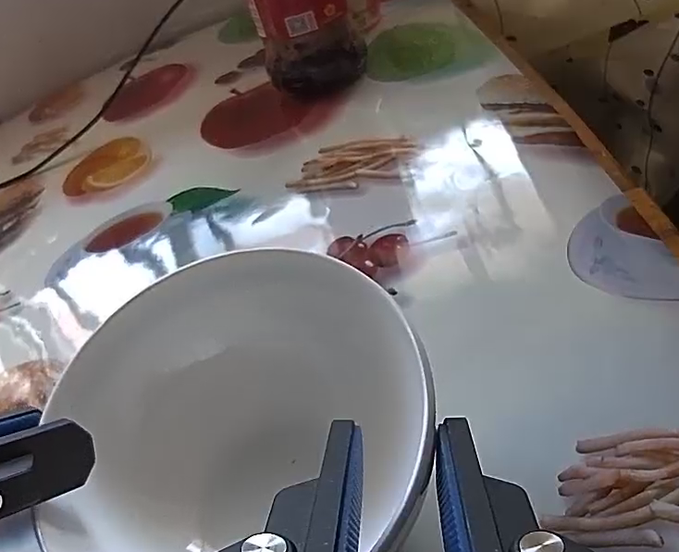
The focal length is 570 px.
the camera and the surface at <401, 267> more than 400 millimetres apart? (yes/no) no
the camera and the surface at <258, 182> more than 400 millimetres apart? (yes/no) no
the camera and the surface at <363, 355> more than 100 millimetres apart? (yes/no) yes
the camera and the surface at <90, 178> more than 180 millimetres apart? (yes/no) yes
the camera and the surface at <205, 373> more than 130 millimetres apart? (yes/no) yes
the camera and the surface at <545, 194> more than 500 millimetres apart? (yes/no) no
